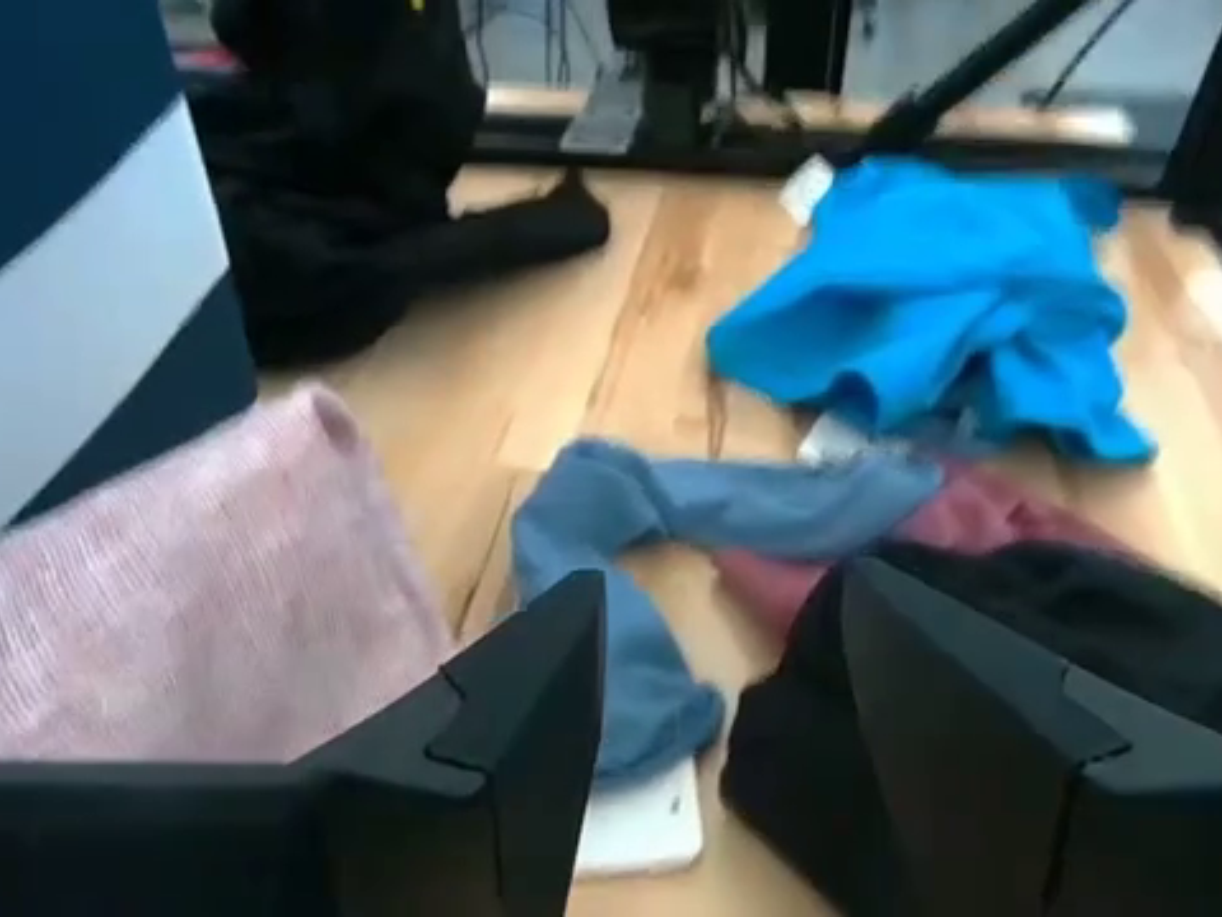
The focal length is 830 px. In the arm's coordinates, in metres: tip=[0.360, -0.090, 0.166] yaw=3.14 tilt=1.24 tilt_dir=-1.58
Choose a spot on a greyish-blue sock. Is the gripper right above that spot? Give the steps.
Greyish-blue sock: at (675, 510)
Where the gripper would land: below the image
Offset right in the image ≈ 0.001 m
Offset up in the image ≈ 0.178 m
Image right, in the arm's axes = (cos(yaw), sin(yaw)) = (cos(3.14), sin(3.14)) = (-1.000, 0.002)
Image up, in the arm's axes = (-sin(yaw), cos(yaw)) = (-0.002, -1.000)
Move = offset right * image right + offset up * image up = 0.001 * (-1.000, 0.002) + 0.178 * (-0.002, -1.000) = (-0.001, -0.178) m
New position = tip + move = (0.360, -0.090) + (-0.001, -0.178) = (0.359, -0.268) m
Distance to move = sqrt((-0.001)^2 + (-0.178)^2) = 0.178 m
Lined up (within 0.02 m)? 0.178 >= 0.02, so no
